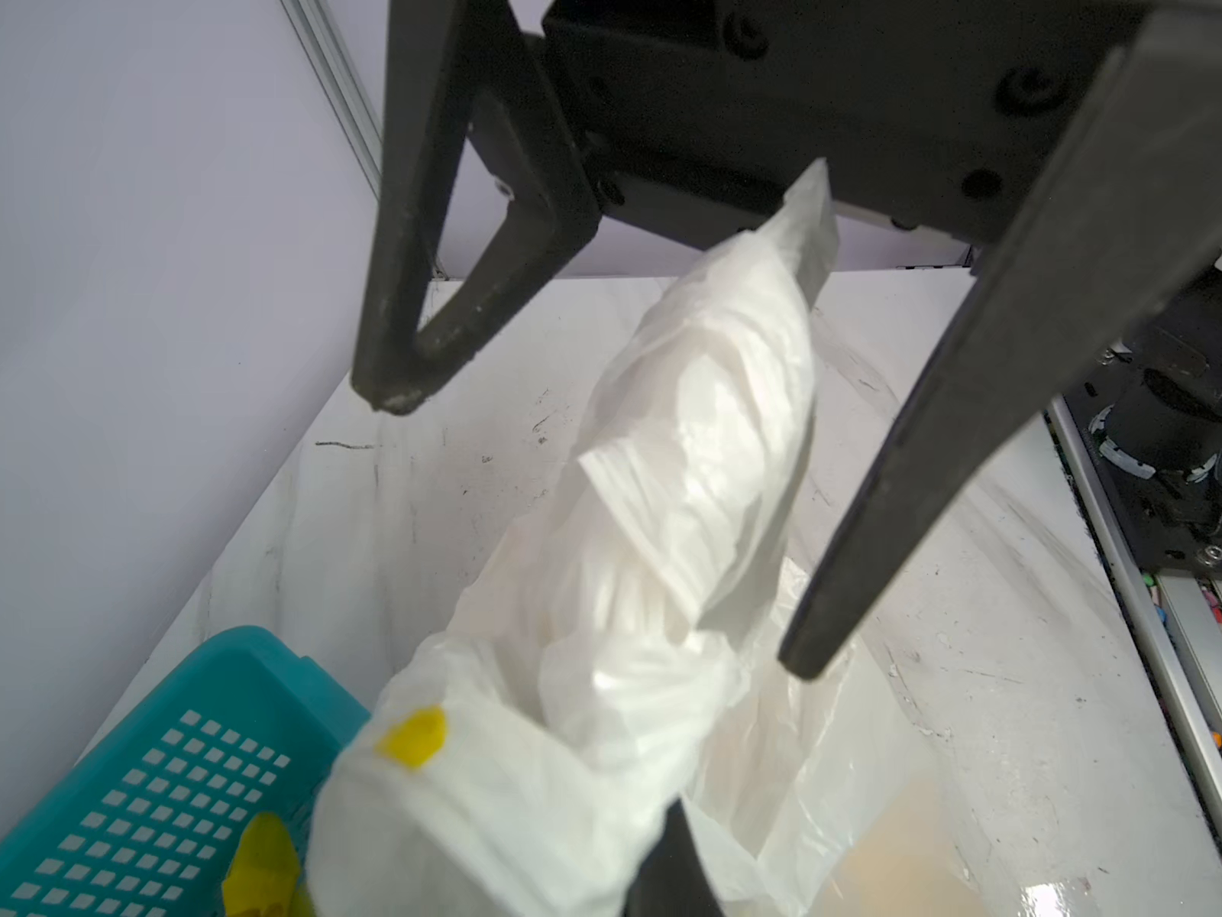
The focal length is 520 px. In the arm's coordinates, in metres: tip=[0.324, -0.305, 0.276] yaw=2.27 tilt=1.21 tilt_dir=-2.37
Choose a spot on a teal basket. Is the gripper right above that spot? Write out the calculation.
Teal basket: at (225, 750)
Spot straight below the gripper: (708, 887)
Gap right in the image ≈ -0.275 m
Gap up in the image ≈ 0.061 m
Image right, in the arm's axes = (cos(yaw), sin(yaw)) = (cos(2.27), sin(2.27)) = (-0.644, 0.765)
Image up, in the arm's axes = (-sin(yaw), cos(yaw)) = (-0.765, -0.644)
Move = gap right × image right + gap up × image up = -0.275 × (-0.644, 0.765) + 0.061 × (-0.765, -0.644) = (0.130, -0.250) m
New position = tip + move = (0.324, -0.305) + (0.130, -0.250) = (0.454, -0.555) m
Length of the move = √(0.130² + (-0.250)²) = 0.282 m
Lined up (within 0.02 m)? 0.282 ≥ 0.02, so no
